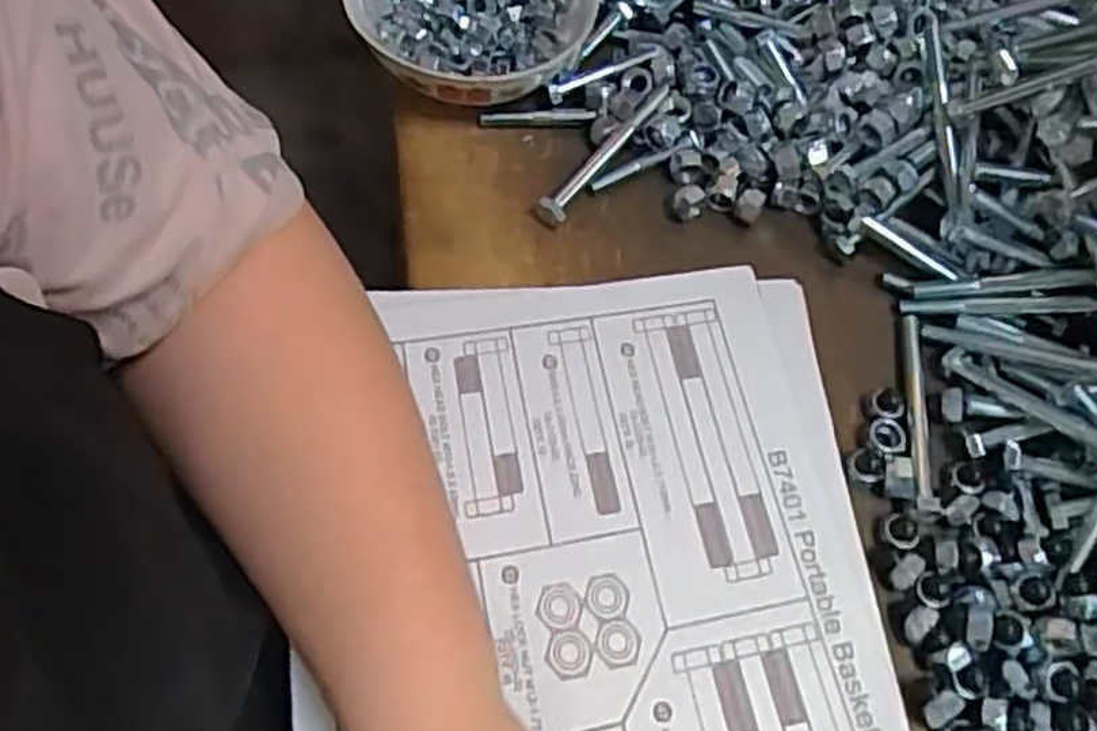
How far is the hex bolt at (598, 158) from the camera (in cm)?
49.9
